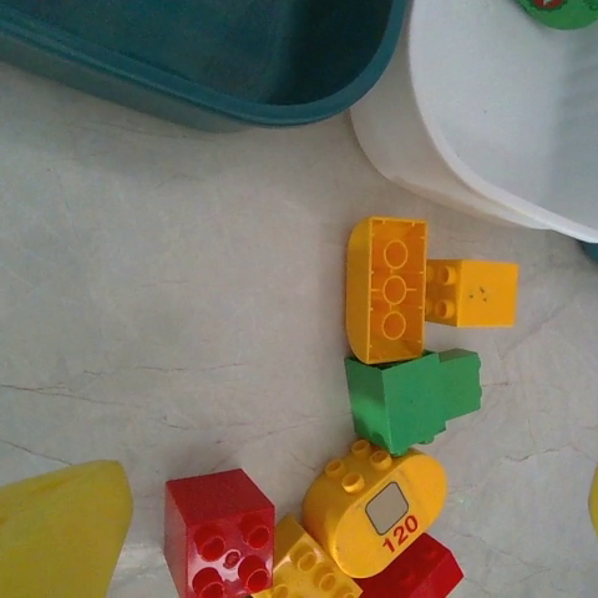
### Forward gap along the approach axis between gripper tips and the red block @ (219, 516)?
5.1 centimetres.

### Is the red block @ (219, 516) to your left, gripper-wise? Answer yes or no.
Yes.

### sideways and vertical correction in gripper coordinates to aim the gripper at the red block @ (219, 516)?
Left 4.8 centimetres and down 6.9 centimetres.

